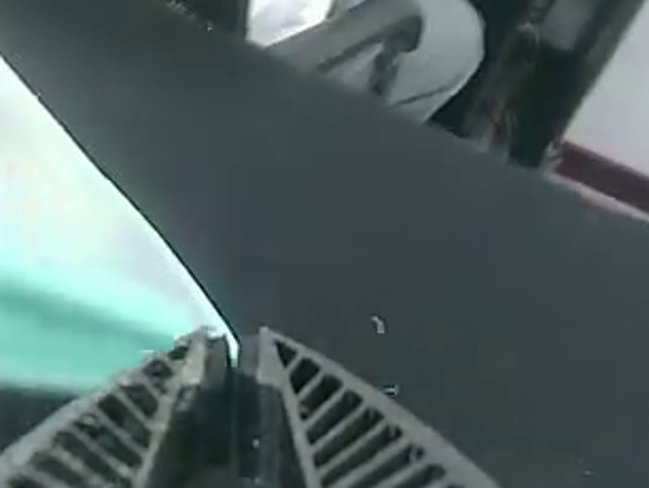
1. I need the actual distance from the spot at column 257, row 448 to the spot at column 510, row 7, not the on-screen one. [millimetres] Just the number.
1400
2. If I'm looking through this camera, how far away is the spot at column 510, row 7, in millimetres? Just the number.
1441
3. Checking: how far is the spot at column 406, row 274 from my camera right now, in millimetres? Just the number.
415
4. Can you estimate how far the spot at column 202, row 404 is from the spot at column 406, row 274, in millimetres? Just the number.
297
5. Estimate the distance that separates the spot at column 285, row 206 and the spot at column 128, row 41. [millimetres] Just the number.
130
